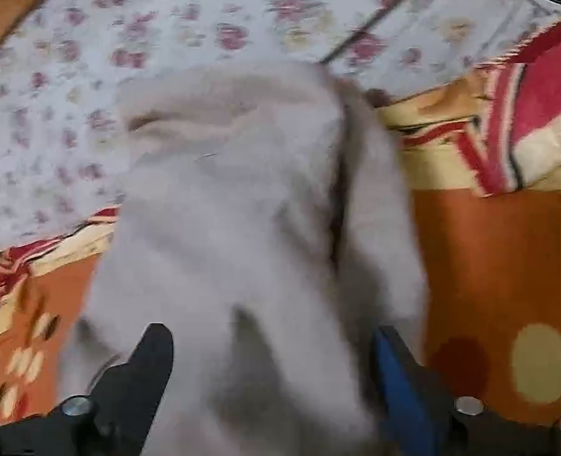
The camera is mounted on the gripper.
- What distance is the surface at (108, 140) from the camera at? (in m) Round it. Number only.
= 0.40
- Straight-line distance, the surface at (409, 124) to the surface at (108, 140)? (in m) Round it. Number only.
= 0.32
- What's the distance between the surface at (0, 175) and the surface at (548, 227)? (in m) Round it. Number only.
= 0.71
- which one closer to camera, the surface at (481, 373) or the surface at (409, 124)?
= surface at (481, 373)
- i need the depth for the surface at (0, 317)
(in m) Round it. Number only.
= 0.44
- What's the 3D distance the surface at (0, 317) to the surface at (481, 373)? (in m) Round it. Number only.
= 0.59
